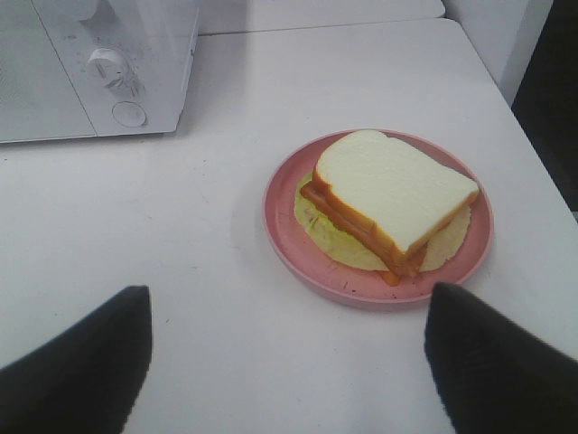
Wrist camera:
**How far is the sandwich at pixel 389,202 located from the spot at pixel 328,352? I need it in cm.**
13.5 centimeters

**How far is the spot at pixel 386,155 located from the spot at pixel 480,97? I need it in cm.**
21.4 centimeters

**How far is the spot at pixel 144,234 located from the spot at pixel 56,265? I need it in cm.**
8.3 centimeters

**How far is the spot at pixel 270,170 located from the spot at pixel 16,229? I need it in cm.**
26.6 centimeters

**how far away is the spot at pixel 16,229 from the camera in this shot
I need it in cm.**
46.3 centimeters

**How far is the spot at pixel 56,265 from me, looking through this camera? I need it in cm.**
43.0 centimeters

